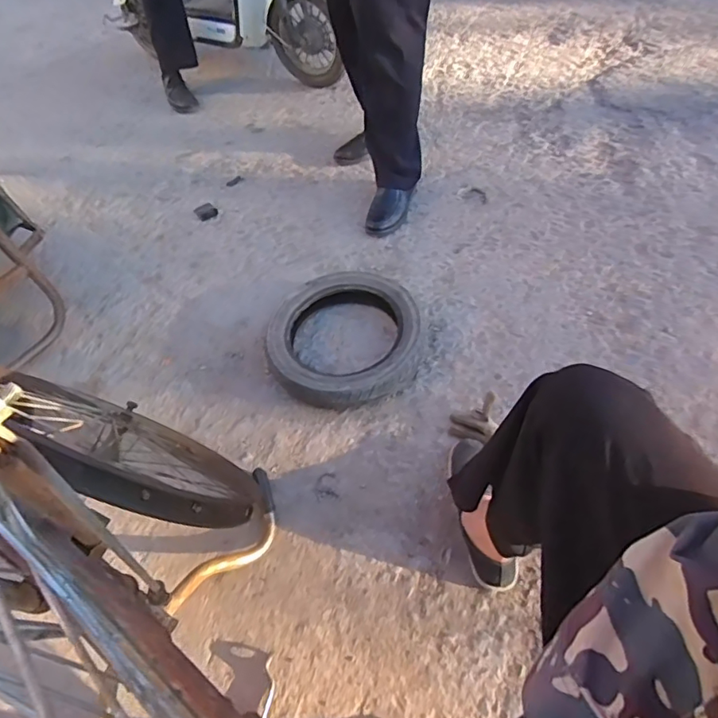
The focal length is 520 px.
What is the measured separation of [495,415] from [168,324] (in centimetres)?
84.7

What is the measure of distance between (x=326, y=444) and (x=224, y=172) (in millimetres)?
1152

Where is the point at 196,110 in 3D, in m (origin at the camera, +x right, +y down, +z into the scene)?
(-0.646, -0.987, 2.004)

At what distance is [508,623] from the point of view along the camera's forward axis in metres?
0.854

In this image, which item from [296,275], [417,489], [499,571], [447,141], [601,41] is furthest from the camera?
[601,41]

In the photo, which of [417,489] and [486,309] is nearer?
[417,489]

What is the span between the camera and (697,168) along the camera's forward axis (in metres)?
1.563

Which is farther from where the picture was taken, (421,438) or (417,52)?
(417,52)

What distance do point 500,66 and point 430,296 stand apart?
134.7 cm

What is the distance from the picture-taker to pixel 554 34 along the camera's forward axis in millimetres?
2274

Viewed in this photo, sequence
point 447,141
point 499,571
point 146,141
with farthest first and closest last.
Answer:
point 146,141, point 447,141, point 499,571

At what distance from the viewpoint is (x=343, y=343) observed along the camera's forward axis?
4.029 ft

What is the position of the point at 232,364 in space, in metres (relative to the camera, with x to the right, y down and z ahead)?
(-0.301, 0.012, 1.222)

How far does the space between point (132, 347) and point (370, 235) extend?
0.703 meters

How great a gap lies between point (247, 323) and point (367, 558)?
678mm

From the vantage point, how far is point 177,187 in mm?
1741

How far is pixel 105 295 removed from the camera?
4.755 ft

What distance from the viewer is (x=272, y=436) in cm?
109.7

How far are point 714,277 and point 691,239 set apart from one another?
14.1cm

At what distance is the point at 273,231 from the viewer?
151.6 centimetres

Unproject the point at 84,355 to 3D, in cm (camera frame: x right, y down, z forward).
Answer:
(-69.7, -1.1, 129.5)

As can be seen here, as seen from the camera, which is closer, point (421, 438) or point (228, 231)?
point (421, 438)

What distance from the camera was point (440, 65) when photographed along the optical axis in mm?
2070
